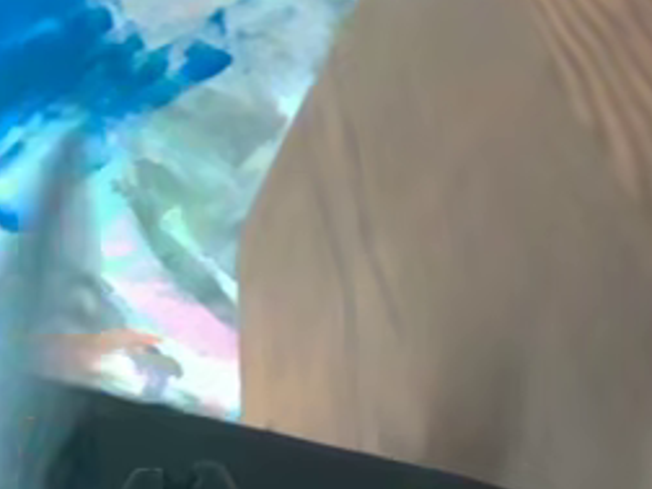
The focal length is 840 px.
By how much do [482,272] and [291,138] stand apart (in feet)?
1.53

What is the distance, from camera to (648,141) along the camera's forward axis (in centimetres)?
39.9

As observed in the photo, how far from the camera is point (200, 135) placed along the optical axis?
3.237 feet

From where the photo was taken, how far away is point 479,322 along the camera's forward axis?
1.561 ft

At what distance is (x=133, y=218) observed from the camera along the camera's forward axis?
105.6 cm

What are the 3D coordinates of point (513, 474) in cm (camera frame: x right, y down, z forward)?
(8.4, 10.7, 41.4)

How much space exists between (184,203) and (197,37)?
22.9 cm

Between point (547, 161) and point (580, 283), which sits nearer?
point (580, 283)

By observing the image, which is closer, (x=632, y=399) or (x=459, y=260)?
(x=632, y=399)

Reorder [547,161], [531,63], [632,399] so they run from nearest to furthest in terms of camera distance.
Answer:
[632,399], [547,161], [531,63]

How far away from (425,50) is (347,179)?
129mm

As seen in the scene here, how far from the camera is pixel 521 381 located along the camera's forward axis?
0.43 metres

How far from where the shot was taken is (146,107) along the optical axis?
3.130ft

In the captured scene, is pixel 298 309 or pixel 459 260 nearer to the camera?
pixel 459 260

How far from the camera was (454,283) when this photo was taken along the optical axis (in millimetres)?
514

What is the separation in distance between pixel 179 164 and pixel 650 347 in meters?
0.73

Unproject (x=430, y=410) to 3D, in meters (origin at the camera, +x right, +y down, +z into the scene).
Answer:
(0.057, 0.094, 0.498)

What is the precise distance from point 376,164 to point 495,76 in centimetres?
15.7

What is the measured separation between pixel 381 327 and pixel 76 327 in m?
0.71

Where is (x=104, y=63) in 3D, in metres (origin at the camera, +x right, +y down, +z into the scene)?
(-0.249, -0.204, 0.915)

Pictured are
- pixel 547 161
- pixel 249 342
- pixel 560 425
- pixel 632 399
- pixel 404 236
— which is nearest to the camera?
pixel 632 399

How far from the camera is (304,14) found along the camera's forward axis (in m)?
0.90

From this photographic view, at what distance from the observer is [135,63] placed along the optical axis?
918mm
